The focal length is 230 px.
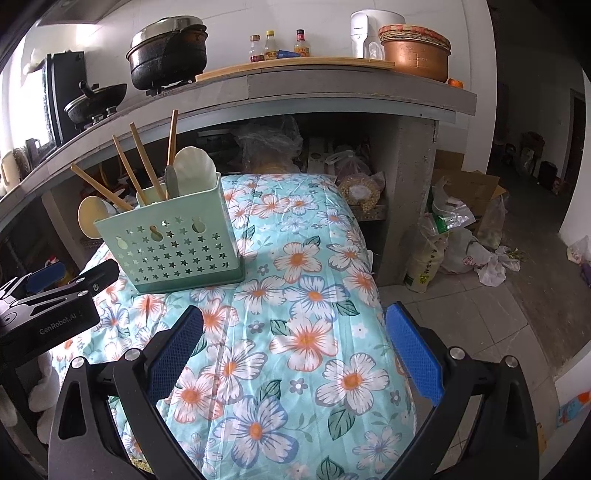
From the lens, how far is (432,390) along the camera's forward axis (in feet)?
0.183

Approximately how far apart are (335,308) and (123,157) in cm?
35.3

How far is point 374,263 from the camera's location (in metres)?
0.847

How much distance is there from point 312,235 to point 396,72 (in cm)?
43.4

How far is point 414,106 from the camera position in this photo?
1.477 ft

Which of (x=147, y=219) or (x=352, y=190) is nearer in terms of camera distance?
(x=147, y=219)

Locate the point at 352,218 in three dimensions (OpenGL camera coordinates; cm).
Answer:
(12.1, 5.3, -44.9)

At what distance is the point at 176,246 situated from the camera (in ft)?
0.866

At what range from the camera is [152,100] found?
0.388 m

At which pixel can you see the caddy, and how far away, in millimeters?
[173,243], 261 millimeters

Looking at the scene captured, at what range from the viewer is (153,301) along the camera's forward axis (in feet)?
0.907

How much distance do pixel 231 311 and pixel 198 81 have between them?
48.8cm

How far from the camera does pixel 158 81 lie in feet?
1.566

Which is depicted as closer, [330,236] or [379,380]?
[379,380]

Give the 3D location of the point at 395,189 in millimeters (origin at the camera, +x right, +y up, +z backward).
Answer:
(309, 163, -623)

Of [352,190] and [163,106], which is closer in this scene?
[163,106]

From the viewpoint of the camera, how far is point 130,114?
0.397 metres

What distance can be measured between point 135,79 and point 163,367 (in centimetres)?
83.5
